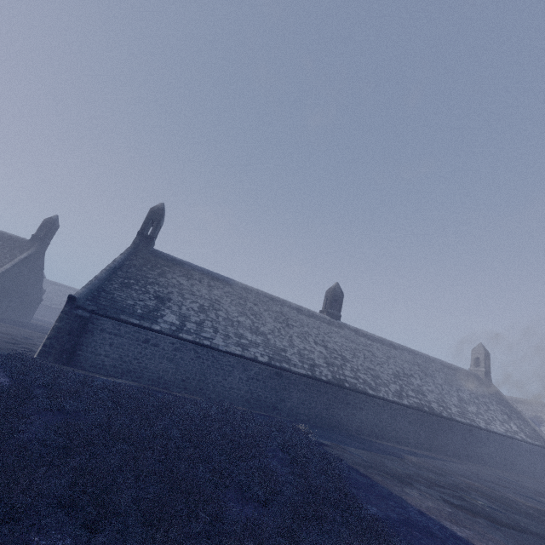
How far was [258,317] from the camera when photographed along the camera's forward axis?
70.5 ft

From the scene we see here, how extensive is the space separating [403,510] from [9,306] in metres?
41.3

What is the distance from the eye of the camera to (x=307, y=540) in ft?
13.4

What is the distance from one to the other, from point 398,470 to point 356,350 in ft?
44.2

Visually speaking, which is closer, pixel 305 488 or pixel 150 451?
pixel 150 451

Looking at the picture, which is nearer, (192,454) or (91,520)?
(91,520)

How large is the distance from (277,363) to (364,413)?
7746 mm

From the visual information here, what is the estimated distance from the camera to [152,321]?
52.0 feet

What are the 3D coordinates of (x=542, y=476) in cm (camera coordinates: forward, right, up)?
(2555, 2535, -1912)

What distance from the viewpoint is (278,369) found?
17875mm

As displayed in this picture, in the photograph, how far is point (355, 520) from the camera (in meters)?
4.75

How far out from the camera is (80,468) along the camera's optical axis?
13.0 ft

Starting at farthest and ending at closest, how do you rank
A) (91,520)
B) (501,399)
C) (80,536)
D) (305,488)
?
(501,399) > (305,488) > (91,520) > (80,536)

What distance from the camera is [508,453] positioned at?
2447 cm

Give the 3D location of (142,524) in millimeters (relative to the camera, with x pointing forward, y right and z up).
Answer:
(3281, -1564, -3030)

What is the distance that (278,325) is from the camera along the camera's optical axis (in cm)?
2184

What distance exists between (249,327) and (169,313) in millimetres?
5625

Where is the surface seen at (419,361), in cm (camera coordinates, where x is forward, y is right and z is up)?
(2953, 1592, -964)

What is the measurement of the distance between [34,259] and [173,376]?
2889 cm

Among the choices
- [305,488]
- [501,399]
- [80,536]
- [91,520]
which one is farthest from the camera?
[501,399]

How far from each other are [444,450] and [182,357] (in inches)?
864

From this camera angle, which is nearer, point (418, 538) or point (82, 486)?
point (82, 486)

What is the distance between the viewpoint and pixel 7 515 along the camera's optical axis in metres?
3.00
